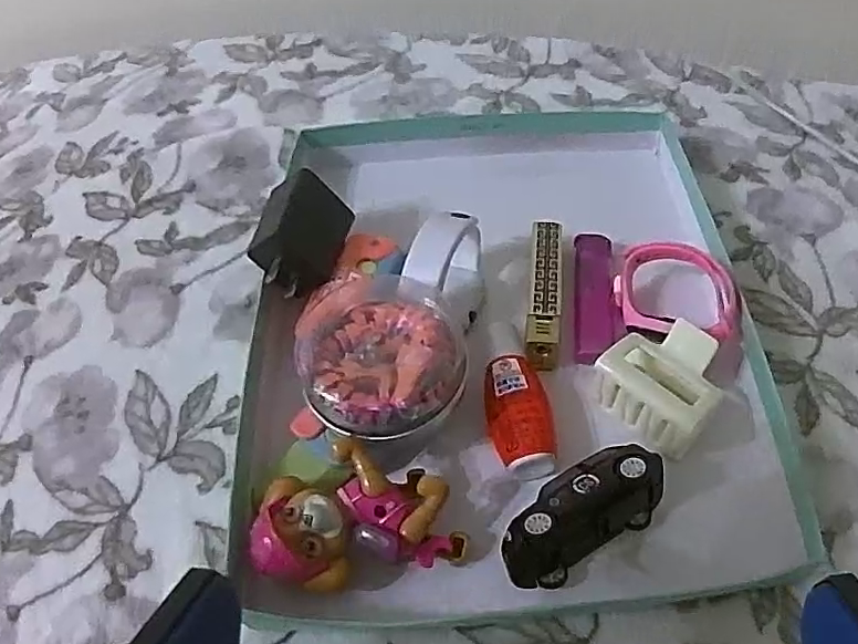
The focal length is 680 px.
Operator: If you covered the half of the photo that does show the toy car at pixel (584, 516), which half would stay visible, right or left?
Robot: left
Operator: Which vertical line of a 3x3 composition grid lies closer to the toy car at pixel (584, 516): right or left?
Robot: right
